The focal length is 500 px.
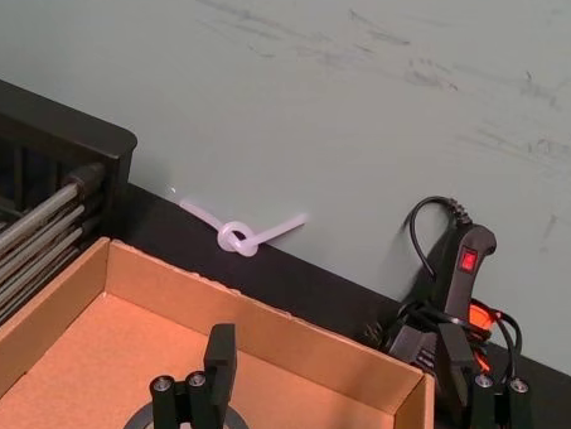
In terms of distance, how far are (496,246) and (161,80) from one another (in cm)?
25.0

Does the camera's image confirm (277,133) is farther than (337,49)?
Yes

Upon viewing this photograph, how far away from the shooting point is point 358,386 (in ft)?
0.951

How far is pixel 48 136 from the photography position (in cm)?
27.7

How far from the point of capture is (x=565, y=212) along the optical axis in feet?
0.970

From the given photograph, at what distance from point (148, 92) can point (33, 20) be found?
99 mm

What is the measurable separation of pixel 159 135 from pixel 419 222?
199 millimetres

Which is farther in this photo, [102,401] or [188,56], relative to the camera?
[188,56]

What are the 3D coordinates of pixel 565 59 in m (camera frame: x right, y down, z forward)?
(0.152, -0.084, 0.254)

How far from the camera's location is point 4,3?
1.193 ft

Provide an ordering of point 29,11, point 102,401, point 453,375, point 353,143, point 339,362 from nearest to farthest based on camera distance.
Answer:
point 453,375, point 102,401, point 339,362, point 353,143, point 29,11

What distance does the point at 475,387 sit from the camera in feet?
0.487

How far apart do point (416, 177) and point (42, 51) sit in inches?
11.34

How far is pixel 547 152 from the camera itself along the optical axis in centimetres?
28.1

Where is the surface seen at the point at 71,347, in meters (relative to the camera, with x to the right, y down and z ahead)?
(-0.115, 0.071, 0.278)

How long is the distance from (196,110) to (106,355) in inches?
6.67

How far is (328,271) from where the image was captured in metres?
0.383

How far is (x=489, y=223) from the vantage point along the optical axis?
12.46 inches

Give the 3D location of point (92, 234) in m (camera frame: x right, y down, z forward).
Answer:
(-0.111, 0.011, 0.296)

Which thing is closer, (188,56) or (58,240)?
(58,240)

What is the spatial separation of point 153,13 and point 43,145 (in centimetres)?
11.5

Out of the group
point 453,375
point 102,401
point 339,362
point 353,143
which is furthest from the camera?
point 353,143

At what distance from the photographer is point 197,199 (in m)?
0.392
